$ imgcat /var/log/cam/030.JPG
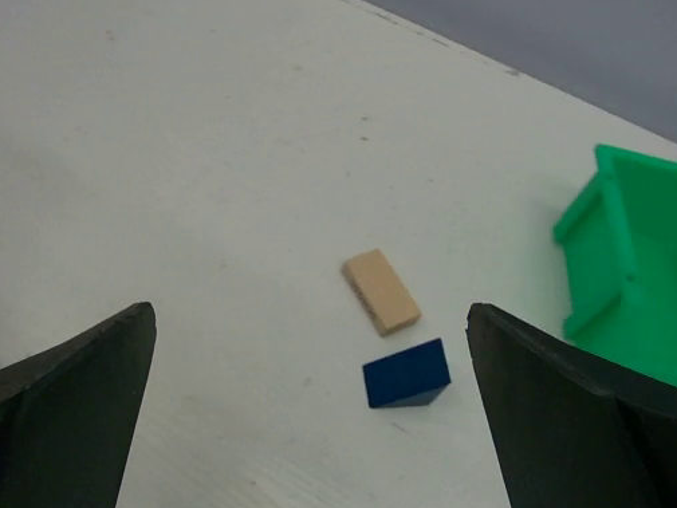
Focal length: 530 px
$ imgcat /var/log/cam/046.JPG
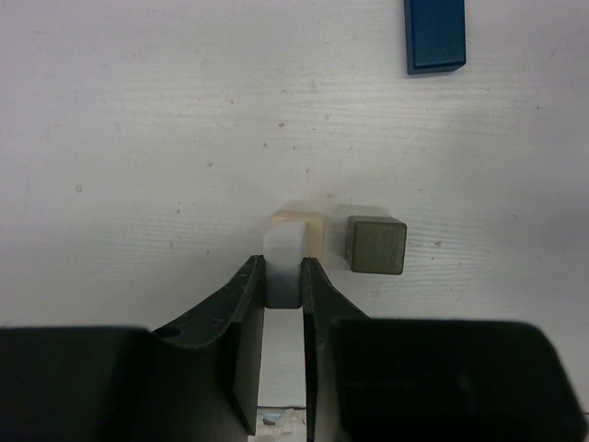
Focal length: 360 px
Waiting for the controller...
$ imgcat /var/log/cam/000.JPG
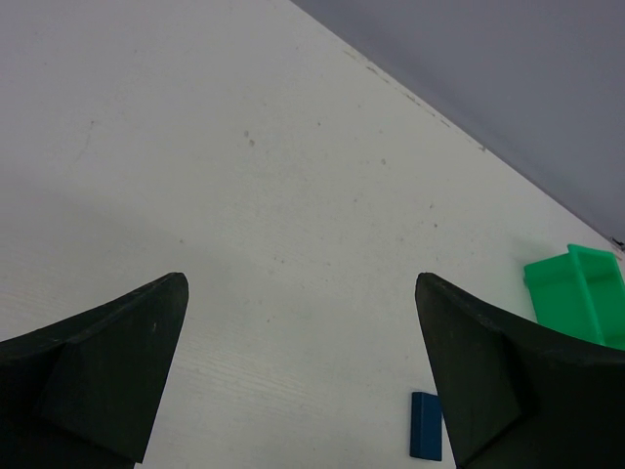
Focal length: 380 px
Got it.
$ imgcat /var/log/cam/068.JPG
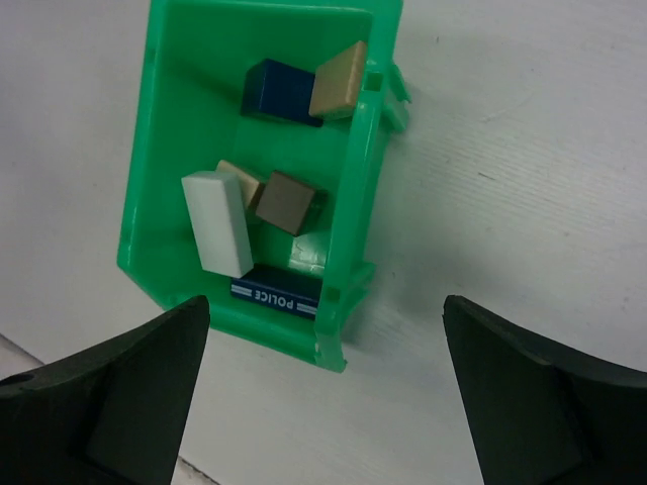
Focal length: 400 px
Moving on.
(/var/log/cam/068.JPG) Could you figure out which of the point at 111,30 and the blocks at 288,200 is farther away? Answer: the point at 111,30
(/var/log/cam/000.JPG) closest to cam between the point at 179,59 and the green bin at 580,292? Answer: the point at 179,59
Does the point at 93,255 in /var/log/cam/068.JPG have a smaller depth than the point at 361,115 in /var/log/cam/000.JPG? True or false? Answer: true
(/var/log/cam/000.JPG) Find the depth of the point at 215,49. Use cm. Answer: roughly 41.4cm
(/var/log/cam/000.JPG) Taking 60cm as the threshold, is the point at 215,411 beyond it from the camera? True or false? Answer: false
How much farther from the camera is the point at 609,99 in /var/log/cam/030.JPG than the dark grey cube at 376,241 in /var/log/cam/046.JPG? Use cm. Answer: 41.1cm
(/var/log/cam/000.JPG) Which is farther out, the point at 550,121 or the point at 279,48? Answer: the point at 550,121
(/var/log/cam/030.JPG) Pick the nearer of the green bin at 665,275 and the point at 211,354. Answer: the point at 211,354
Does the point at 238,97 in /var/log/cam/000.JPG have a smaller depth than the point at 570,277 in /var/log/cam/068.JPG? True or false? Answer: false
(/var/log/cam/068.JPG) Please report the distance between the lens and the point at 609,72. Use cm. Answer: roughly 19.4cm
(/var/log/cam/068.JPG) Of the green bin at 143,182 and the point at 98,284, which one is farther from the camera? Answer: the point at 98,284
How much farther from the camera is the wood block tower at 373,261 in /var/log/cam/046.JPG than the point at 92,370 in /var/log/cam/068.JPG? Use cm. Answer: 12.1cm
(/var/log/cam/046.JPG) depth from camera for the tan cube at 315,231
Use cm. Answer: roughly 20.3cm
